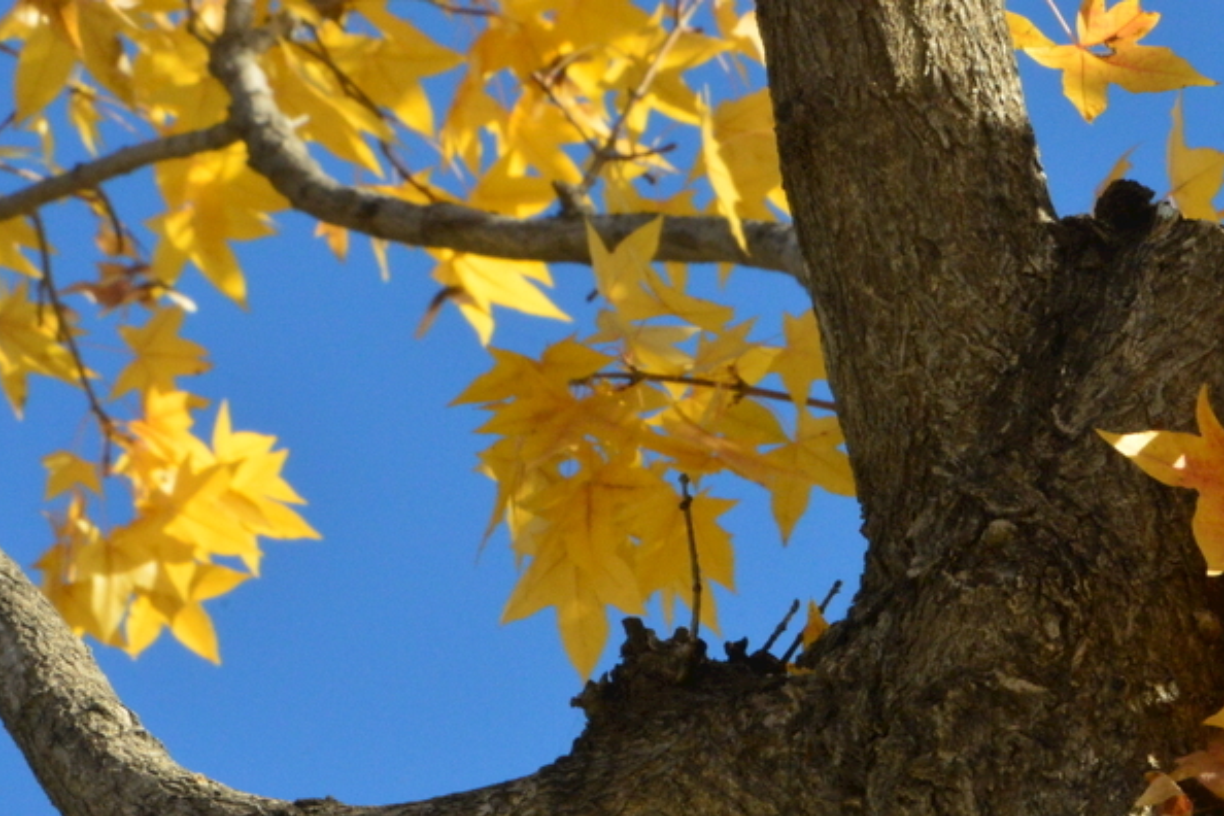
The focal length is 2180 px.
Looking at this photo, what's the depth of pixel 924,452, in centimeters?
I'd estimate 101.5 centimeters.
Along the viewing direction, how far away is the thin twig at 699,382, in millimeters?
About 1138 millimeters from the camera.
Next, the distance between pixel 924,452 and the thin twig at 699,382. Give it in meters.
Roughly 0.175 meters in a straight line.
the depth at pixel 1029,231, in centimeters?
Looks like 104.7 centimeters.
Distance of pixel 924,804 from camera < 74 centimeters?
No
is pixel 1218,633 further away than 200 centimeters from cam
No
